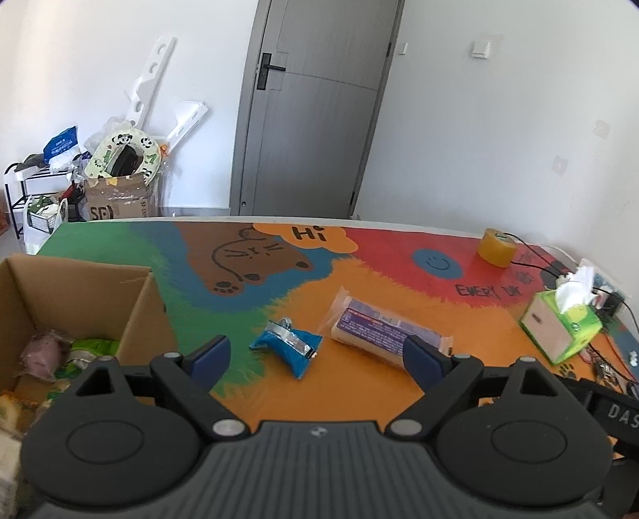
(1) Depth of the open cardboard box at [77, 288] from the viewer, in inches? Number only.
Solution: 6.7
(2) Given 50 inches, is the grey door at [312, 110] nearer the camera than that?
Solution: no
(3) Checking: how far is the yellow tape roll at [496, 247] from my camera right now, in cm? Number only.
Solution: 51.6
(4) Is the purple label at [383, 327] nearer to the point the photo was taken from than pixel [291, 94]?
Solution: yes
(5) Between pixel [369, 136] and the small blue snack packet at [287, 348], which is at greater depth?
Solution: pixel [369, 136]
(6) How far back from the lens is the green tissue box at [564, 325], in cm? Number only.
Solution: 29.4
